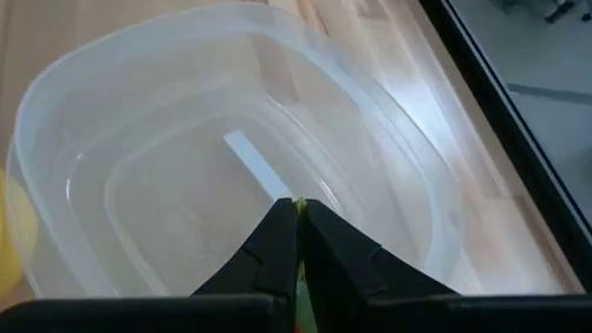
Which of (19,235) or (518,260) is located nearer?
(19,235)

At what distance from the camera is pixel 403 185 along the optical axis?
252 mm

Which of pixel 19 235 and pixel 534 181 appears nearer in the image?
pixel 19 235

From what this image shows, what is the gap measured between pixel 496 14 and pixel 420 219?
3082 millimetres

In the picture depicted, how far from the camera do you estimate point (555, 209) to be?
295 mm

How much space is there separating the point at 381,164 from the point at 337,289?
7.22 inches

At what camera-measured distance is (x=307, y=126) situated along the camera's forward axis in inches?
9.31

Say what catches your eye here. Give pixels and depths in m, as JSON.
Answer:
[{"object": "tupperware", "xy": [238, 163], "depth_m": 0.202}]

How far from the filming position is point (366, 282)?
6.4 cm

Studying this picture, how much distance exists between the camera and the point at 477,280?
243 mm

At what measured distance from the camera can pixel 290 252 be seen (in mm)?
75

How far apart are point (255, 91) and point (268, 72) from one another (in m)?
0.020

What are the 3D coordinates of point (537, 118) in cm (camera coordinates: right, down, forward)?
(139.0, -27.9, 229.3)

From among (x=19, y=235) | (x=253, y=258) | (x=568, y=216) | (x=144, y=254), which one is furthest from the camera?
(x=568, y=216)

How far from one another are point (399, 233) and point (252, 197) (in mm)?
93

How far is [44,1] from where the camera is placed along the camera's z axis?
0.661ft

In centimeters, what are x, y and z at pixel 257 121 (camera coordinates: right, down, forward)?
(-2.3, -2.6, 22.1)

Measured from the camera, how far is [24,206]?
0.120m
